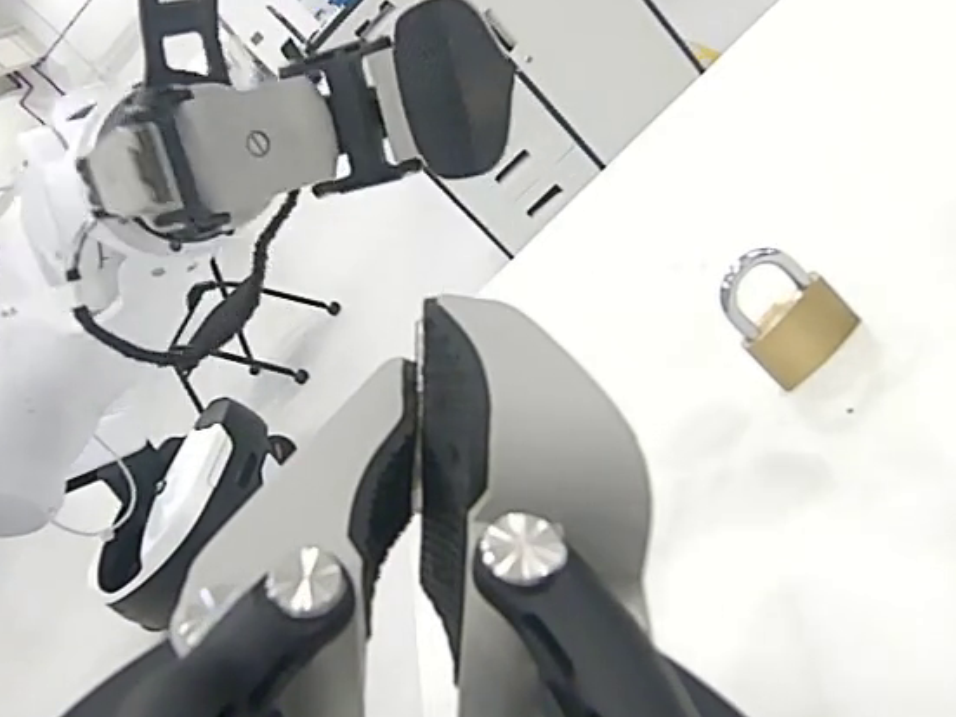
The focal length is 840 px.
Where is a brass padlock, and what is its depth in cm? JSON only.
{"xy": [804, 328], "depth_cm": 35.6}
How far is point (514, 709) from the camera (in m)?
0.09
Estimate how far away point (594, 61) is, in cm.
202.6
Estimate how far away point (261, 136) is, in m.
0.27
